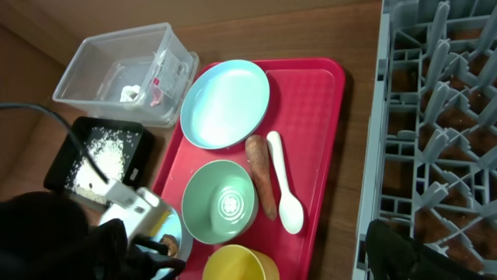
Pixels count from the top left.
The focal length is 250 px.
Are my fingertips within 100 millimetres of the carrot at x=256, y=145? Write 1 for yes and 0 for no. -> 0
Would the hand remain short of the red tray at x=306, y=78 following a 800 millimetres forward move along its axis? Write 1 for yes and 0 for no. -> 0
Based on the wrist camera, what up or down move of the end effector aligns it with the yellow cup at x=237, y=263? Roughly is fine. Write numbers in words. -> Down: two hundred four millimetres
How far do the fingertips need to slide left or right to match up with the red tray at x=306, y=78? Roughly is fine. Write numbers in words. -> Right: one hundred millimetres
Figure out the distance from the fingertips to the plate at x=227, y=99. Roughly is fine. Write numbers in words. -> Four hundred four millimetres
